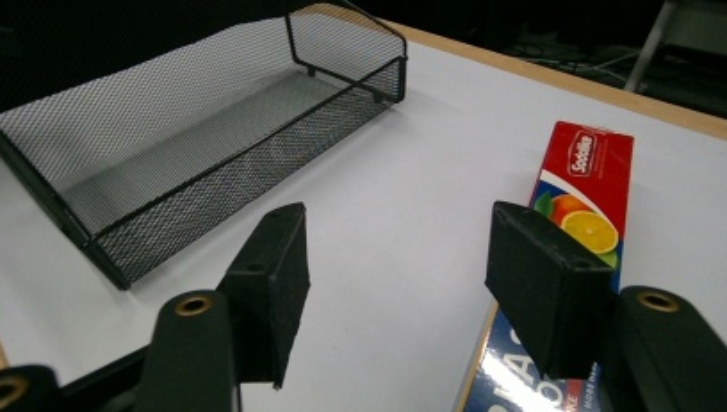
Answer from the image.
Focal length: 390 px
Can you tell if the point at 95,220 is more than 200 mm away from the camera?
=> Yep
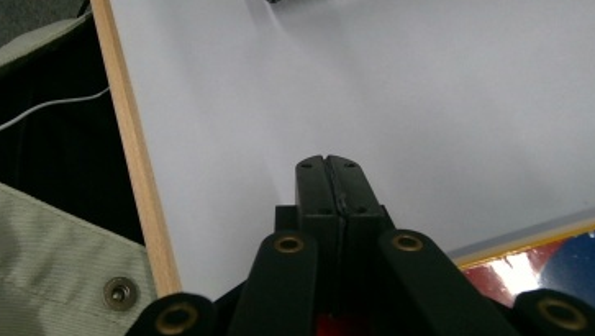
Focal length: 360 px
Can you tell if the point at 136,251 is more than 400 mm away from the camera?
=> Nope
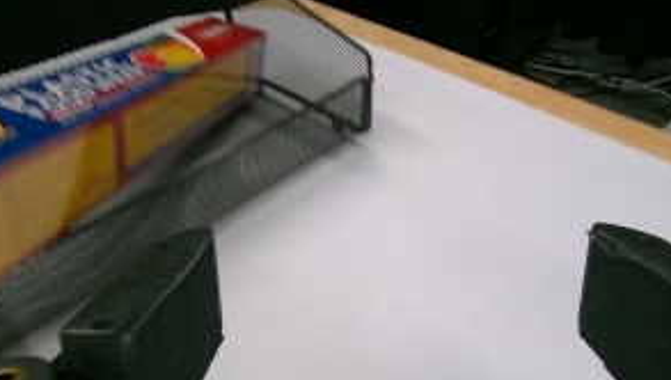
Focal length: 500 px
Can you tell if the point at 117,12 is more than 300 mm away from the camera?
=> Yep
